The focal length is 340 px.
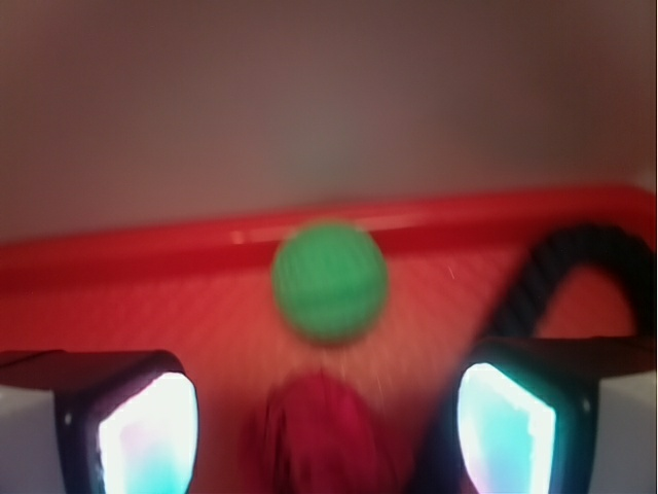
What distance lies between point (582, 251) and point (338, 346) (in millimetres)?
114

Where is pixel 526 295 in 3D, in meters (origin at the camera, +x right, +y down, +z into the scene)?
(0.088, 0.018, 0.136)

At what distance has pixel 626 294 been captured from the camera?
140 mm

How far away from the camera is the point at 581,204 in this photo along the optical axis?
146 millimetres

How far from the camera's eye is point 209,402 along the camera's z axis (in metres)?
0.134

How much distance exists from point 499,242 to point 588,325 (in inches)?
2.01

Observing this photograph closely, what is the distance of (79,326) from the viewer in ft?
0.487

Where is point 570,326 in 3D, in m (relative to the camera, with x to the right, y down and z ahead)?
(0.108, 0.031, 0.136)

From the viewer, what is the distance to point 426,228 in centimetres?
14.7

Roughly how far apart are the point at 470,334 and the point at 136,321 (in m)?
0.144

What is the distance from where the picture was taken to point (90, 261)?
0.496 feet

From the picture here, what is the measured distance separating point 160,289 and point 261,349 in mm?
54

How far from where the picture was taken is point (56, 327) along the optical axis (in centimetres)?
14.9

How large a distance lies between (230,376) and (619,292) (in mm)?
174

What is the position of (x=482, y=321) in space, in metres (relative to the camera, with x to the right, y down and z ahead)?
(0.071, 0.029, 0.139)

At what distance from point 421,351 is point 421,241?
47mm

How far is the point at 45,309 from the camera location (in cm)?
15.2

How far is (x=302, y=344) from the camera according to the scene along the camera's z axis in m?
0.140
